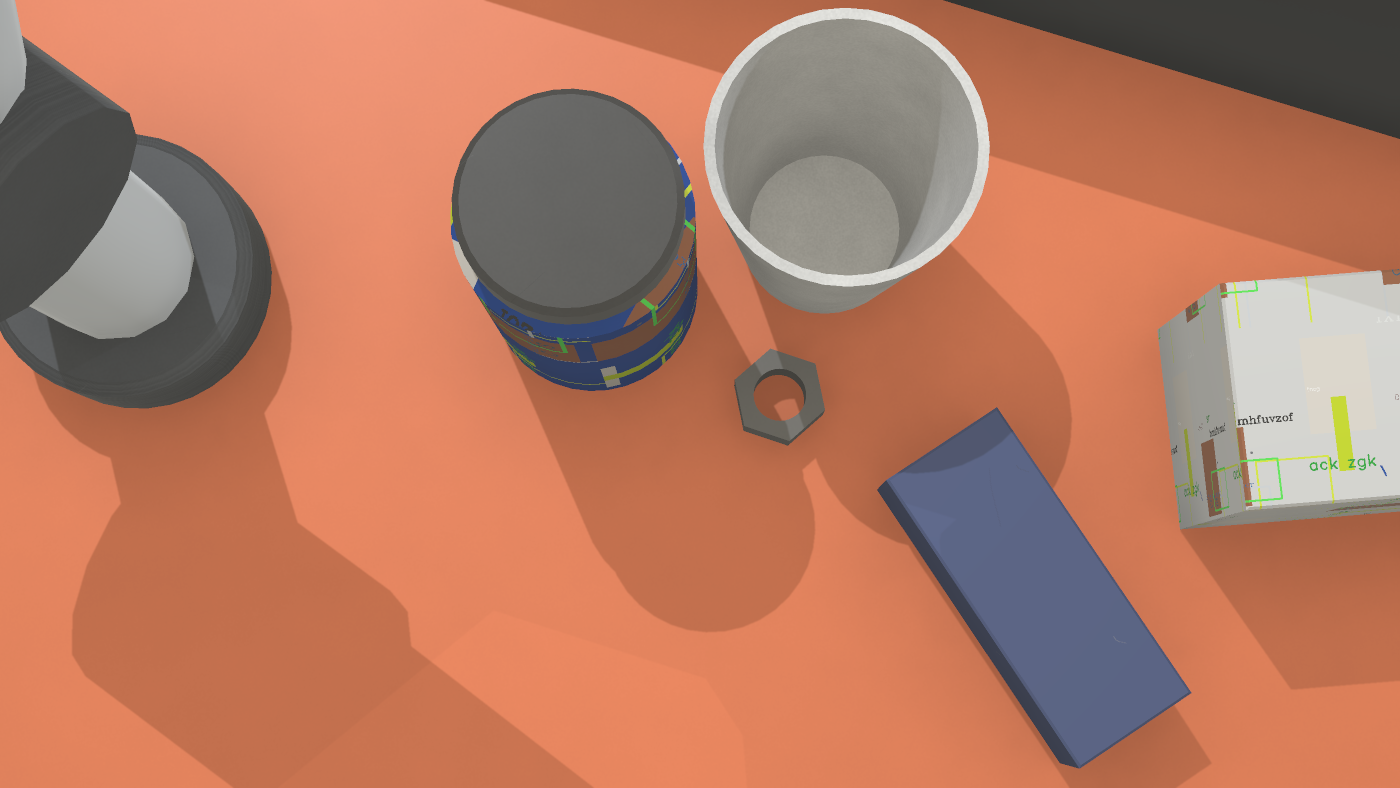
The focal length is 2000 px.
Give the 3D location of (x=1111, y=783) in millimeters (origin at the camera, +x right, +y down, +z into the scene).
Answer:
(127, 121, 620)

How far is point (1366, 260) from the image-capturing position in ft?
2.104

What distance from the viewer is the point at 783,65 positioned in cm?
56.3

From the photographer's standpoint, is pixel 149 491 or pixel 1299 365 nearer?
pixel 1299 365

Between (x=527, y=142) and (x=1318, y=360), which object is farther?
(x=1318, y=360)

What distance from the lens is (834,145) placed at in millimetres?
633

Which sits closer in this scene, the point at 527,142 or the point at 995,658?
the point at 527,142

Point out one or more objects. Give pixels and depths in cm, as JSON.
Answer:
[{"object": "cup", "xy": [844, 155], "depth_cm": 64.0}, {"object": "nut", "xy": [784, 368], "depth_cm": 62.4}]

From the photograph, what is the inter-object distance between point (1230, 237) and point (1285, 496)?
0.396 feet

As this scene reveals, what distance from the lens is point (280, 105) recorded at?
0.649 meters

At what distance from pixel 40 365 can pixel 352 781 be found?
0.159 metres

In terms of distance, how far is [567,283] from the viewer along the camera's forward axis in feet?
1.676

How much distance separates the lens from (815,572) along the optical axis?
629mm

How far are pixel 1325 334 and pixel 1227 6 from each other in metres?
0.103

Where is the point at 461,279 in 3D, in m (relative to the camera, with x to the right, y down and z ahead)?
(-0.076, -0.037, 0.642)

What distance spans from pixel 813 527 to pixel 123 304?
219 millimetres

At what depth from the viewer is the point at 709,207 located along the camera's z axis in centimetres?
64.4

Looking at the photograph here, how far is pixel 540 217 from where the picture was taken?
0.513 m
